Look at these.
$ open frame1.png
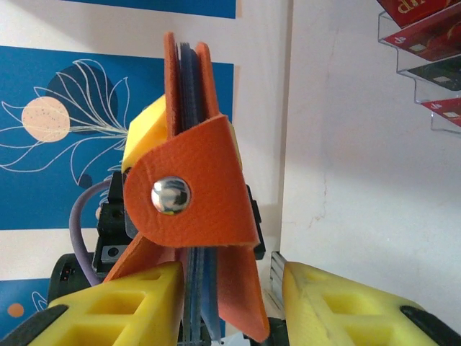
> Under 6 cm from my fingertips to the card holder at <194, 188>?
Yep
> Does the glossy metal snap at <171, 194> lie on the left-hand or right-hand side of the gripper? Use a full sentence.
Relative to the gripper, the glossy metal snap at <171, 194> is on the left.
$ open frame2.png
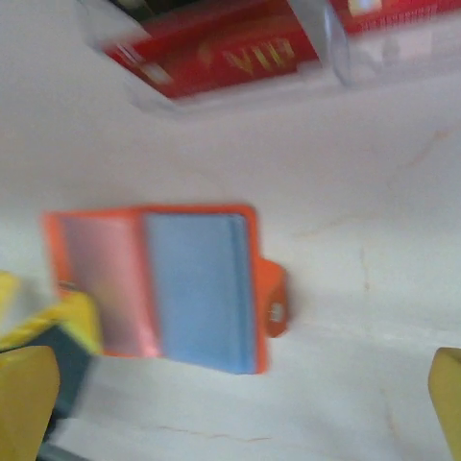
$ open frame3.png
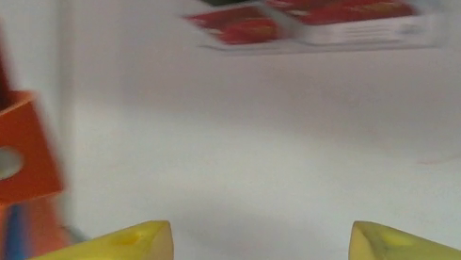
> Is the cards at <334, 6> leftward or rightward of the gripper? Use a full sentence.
To line up with the cards at <334, 6>, the gripper must shift right.
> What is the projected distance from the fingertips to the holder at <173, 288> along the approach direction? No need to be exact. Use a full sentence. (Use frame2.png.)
Along the gripper's pointing direction, the holder at <173, 288> lies ahead of the fingertips by 13 cm.
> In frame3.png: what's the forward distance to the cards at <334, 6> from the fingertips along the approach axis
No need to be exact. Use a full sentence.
The along-axis distance from the fingertips to the cards at <334, 6> works out to 17 cm.
